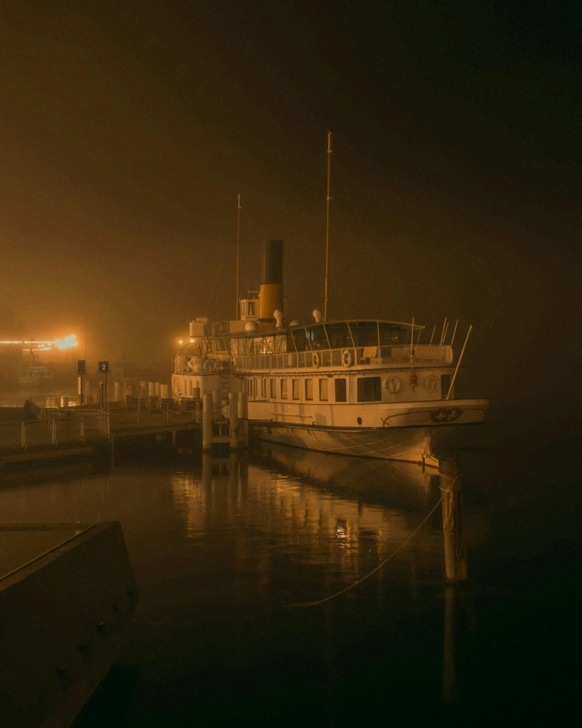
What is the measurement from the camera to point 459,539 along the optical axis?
14499 millimetres

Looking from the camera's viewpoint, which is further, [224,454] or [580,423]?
[580,423]

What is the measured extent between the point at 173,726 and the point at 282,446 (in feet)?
107

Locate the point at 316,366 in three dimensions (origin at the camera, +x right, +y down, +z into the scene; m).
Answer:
(1.36, 0.17, 36.69)

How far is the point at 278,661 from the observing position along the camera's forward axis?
35.4ft

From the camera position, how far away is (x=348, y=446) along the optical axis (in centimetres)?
3626

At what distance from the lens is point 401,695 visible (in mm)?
9894

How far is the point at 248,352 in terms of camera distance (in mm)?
45686

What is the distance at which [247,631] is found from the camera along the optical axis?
1206 centimetres

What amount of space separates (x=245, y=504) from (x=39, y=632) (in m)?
18.5

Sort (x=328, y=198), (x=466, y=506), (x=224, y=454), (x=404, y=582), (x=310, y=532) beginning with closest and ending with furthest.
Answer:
(x=404, y=582) < (x=310, y=532) < (x=466, y=506) < (x=224, y=454) < (x=328, y=198)

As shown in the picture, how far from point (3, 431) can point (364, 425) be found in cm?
1675

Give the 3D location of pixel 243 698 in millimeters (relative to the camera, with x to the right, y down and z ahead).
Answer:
(-660, 4631, 9574)

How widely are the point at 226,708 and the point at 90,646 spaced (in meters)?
2.65

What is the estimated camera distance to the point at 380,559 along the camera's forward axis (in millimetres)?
17254

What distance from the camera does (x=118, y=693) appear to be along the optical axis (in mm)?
9535

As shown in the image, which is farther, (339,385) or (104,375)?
(104,375)

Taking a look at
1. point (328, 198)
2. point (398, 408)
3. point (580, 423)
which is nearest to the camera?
point (398, 408)

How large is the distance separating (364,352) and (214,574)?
2022cm

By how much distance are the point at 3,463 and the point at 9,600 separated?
2322cm

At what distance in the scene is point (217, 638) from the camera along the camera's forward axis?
11.7m

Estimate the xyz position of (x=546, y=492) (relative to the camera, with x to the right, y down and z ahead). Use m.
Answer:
(10.95, 5.51, 30.08)

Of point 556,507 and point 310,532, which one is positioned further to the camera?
point 556,507
